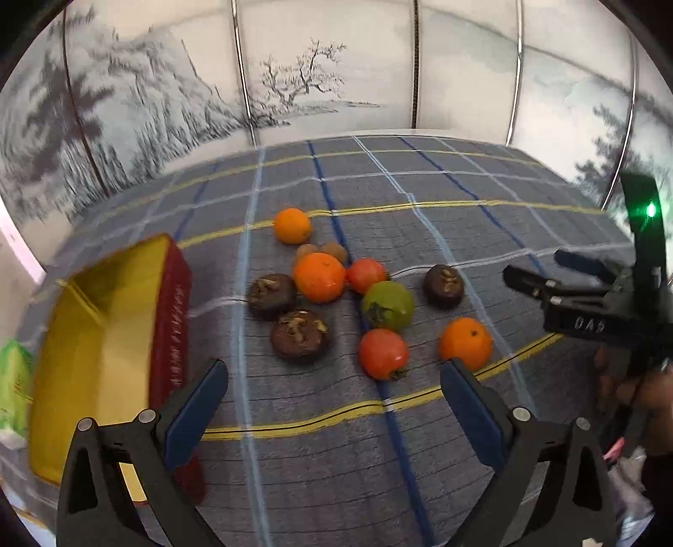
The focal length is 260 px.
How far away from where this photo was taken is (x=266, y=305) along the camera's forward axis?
0.193 meters

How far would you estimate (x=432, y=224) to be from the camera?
273mm

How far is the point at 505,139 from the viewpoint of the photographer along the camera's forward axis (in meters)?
0.773

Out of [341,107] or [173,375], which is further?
[341,107]

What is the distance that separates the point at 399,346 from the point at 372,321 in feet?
0.091

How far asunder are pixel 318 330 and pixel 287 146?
0.449m

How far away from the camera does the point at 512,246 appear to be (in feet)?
0.798

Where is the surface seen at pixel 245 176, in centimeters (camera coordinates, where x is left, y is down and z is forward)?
(15.1, -18.5, 39.2)

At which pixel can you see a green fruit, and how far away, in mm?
[388, 305], 170 mm

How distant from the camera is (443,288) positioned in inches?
7.49

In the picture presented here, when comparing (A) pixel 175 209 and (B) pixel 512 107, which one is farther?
(B) pixel 512 107

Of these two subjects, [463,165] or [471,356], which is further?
[463,165]

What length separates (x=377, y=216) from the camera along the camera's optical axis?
0.934ft

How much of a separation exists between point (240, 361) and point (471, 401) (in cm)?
15.9

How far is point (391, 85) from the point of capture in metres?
0.581

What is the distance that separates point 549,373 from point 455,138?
1.838 ft

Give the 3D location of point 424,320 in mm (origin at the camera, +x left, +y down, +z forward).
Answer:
(-70, 27, 194)

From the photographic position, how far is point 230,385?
0.167m
